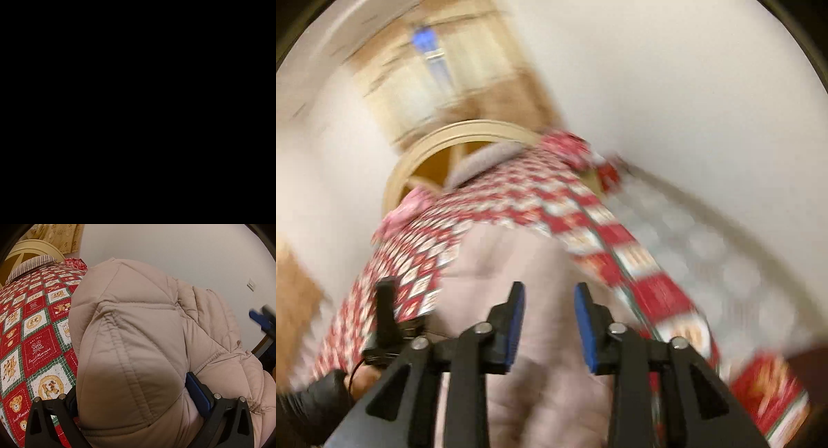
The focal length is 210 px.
* **nearest to cam (the spot at <693, 226>|the spot at <682, 273>):** the spot at <682, 273>
* **measured depth of the spot at <710, 185>:** 85.2 cm
* **the spot at <383, 251> depth (from camera):** 109.8 cm
* **the spot at <492, 162> distance from viewpoint:** 138.4 cm
